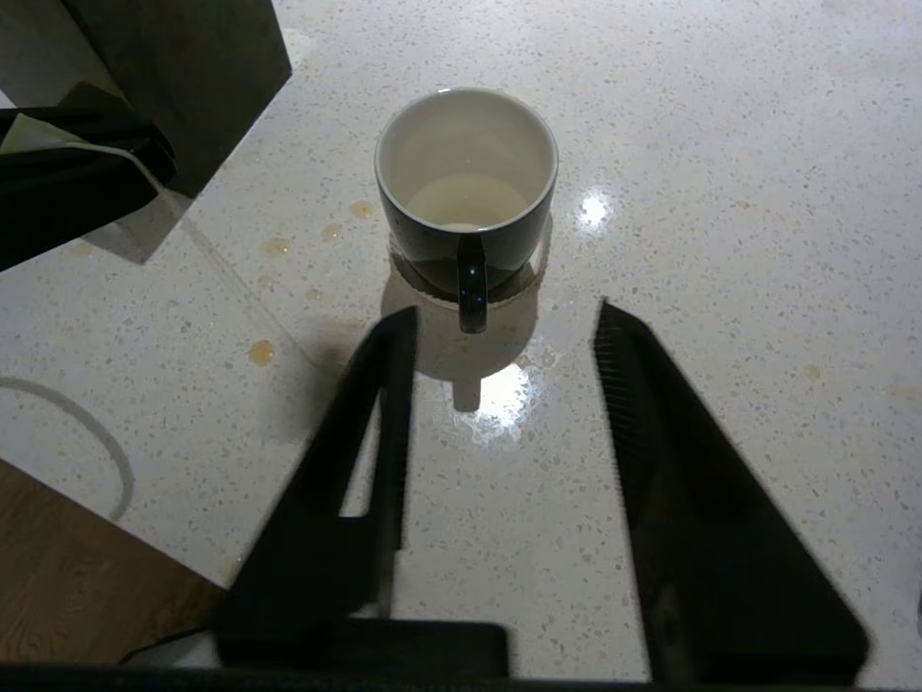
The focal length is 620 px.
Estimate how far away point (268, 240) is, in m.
0.401
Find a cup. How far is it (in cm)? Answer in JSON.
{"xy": [468, 157], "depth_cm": 34.9}
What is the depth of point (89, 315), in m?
0.386
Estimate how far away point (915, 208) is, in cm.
38.9
